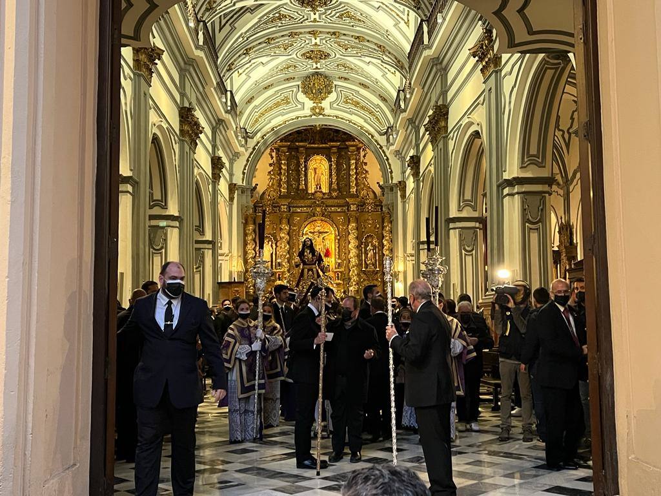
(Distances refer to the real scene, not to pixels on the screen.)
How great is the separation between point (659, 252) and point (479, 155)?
13820 millimetres

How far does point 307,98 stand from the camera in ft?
102

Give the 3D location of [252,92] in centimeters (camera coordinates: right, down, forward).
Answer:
(-293, -584, 2914)

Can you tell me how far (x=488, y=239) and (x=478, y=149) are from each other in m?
3.27

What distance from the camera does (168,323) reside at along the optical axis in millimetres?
5234

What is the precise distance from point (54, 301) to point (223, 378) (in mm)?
1821

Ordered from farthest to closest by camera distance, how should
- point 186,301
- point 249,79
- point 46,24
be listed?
1. point 249,79
2. point 186,301
3. point 46,24

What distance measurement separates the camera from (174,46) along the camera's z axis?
57.0 feet

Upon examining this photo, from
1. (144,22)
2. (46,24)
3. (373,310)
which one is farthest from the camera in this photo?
(373,310)

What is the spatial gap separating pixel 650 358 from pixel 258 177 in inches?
1324

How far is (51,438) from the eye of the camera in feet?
12.2

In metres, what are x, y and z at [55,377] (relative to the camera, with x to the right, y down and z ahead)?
(-1.35, 0.63, 3.80)

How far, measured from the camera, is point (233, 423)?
341 inches

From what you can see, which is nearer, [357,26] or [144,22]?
[144,22]

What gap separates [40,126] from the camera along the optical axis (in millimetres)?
3594

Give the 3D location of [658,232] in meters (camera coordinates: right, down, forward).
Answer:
(1.56, -0.08, 3.69)

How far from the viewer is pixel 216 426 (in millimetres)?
10203

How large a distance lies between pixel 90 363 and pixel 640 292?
9.69 ft

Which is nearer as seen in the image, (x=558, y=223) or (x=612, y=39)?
(x=612, y=39)

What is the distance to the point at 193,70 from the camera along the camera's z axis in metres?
19.3

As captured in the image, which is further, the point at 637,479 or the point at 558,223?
the point at 558,223

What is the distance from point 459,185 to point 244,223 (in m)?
17.4

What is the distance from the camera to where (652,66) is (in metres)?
3.75
